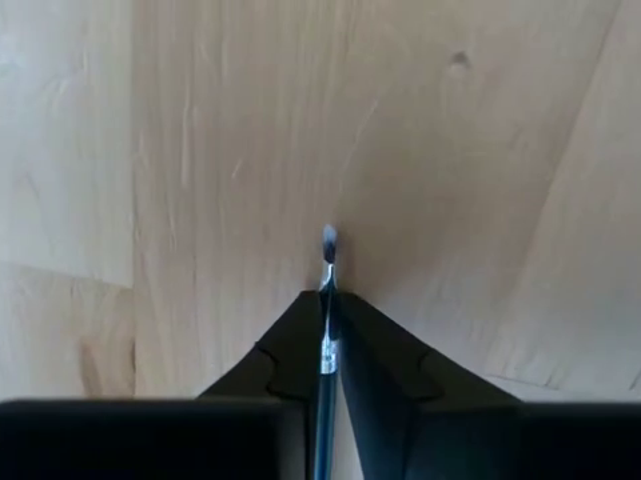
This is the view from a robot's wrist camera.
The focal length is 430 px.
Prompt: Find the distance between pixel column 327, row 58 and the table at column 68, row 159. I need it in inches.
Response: 2.6 in.

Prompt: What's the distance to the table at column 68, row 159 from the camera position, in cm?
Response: 9.9 cm.

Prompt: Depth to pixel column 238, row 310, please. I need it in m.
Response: 0.110 m.

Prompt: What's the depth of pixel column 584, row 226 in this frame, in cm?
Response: 9.2 cm.

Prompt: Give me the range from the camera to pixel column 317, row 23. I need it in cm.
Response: 8.3 cm.

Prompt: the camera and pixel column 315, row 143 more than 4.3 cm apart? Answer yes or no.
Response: Yes.

